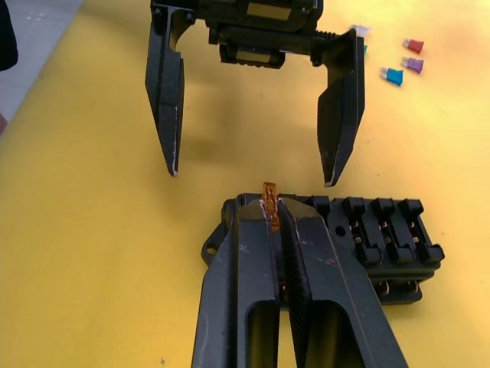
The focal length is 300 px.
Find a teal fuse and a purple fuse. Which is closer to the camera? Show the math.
Teal fuse: pixel (393, 76), depth ≈ 25.3 cm
Purple fuse: pixel (410, 63), depth ≈ 27.9 cm
Depths: 25.3 < 27.9
Closer: teal fuse
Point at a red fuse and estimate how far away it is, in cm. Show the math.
Position in the image: (414, 45)
Edge pixels: (404, 44), (421, 47)
Apparent size = √((421 − 404)² + (47 − 44)²) = 17 px
True size ≈ 1.7 cm
Depth = focal length × true size / apparent size = 300 × 1.7 / 17 = 30.0 cm
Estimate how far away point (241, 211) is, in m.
0.085
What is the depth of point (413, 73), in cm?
27.7
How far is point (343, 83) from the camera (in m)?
0.143
